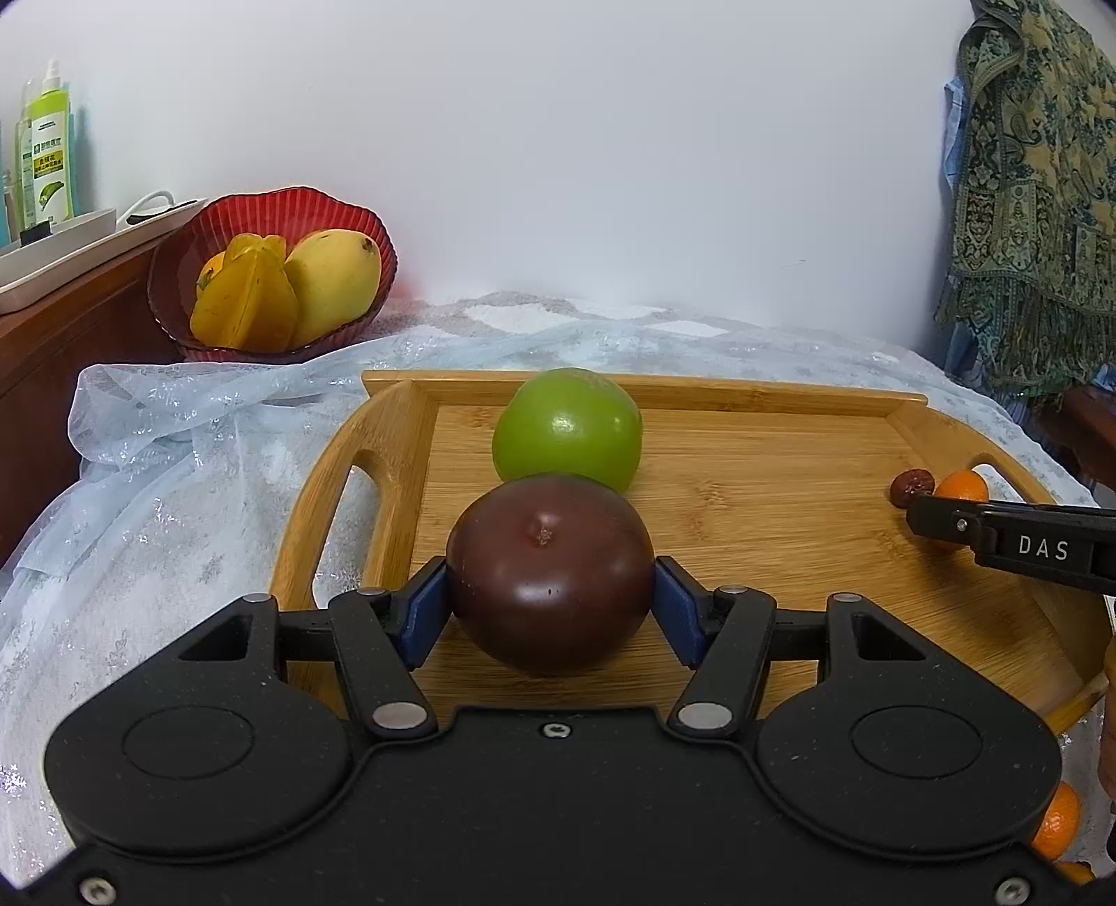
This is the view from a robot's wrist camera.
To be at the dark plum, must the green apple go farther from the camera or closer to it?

Closer

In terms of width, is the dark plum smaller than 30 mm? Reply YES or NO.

NO

